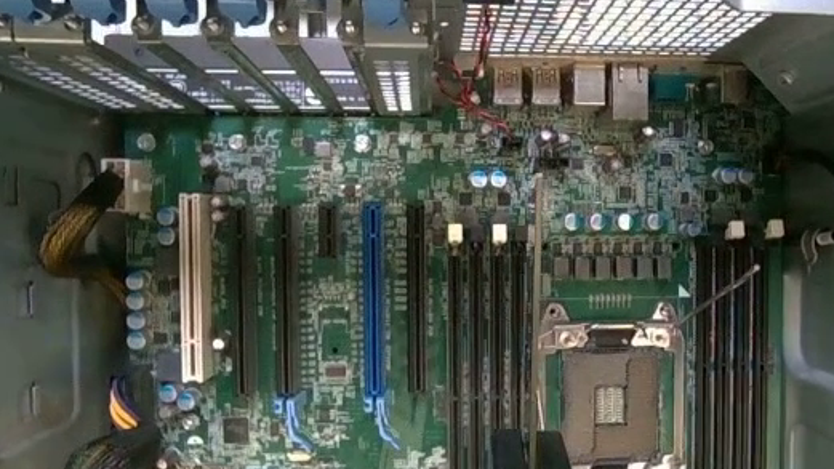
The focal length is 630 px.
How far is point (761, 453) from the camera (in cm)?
32.1
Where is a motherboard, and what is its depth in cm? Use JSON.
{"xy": [368, 293], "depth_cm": 30.0}
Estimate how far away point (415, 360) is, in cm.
30.1
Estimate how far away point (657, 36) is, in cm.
24.5
